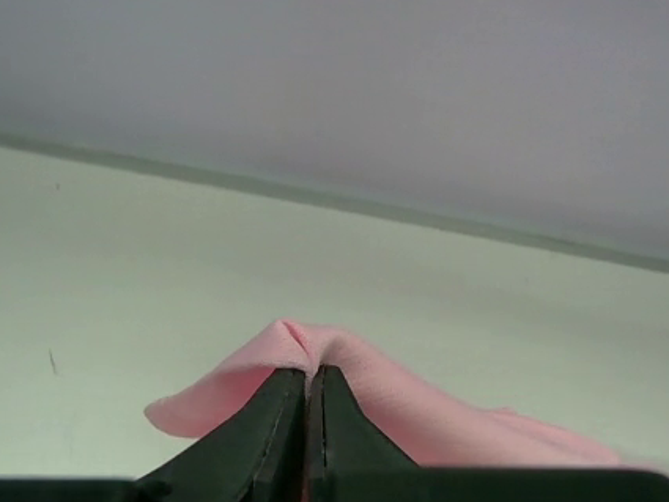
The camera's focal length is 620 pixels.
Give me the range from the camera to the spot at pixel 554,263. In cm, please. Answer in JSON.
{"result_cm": 59.1}
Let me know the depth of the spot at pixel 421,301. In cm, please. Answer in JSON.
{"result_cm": 51.3}
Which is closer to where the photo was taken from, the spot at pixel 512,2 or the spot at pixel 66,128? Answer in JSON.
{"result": "spot at pixel 512,2"}
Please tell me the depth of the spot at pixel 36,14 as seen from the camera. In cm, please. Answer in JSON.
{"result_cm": 45.9}
